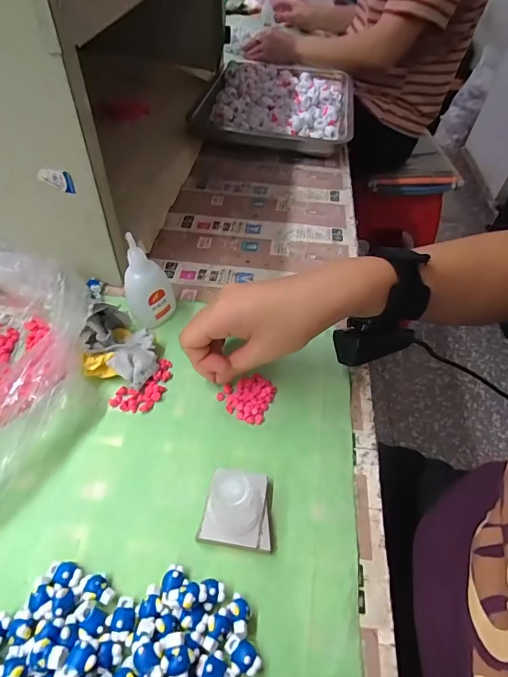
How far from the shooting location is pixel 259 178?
22.78 inches

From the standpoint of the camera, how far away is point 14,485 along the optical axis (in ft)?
0.945

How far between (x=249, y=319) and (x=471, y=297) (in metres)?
0.190

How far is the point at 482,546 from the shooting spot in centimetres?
23.1

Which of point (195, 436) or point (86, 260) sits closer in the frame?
point (195, 436)

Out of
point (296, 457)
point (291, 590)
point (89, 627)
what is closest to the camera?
point (89, 627)

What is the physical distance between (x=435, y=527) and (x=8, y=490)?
32.9 cm

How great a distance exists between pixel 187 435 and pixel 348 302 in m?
0.163

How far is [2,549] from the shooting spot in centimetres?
26.3

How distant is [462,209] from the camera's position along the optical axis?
145.7 centimetres

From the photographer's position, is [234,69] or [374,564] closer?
[374,564]

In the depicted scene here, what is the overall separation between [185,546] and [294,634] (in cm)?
8.5

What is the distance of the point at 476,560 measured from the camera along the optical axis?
0.233 metres

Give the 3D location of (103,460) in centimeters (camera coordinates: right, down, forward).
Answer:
(-11.4, 9.3, 30.3)

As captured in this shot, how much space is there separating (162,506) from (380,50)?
0.802 m

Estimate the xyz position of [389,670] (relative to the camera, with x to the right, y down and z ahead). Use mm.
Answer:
(78, 191, 230)

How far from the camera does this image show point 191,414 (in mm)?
333

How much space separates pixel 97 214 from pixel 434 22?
0.645m

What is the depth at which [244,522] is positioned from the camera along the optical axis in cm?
26.9

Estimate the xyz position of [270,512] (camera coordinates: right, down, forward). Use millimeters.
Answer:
(12, 123, 282)

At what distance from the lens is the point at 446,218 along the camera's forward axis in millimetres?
1477

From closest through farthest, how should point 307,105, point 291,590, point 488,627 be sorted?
point 488,627 < point 291,590 < point 307,105

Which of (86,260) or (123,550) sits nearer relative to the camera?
(123,550)
